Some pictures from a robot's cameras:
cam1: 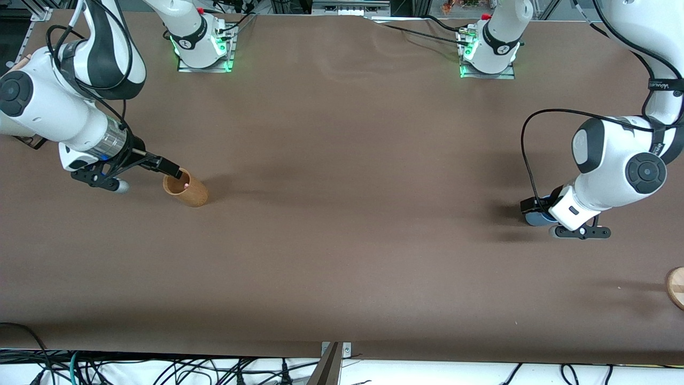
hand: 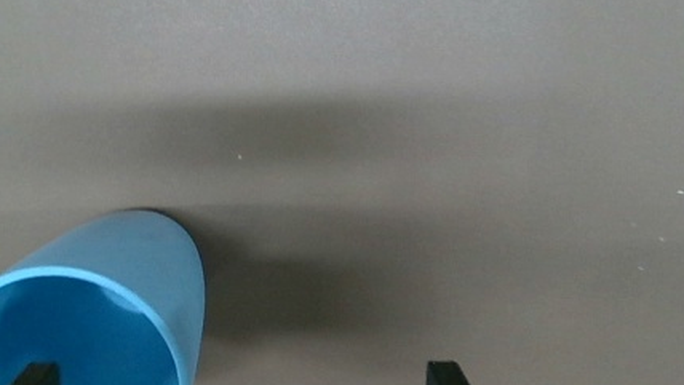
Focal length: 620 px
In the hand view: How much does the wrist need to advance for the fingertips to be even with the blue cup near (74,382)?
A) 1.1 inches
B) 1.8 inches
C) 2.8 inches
C)
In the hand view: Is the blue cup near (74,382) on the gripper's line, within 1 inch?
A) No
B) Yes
A)
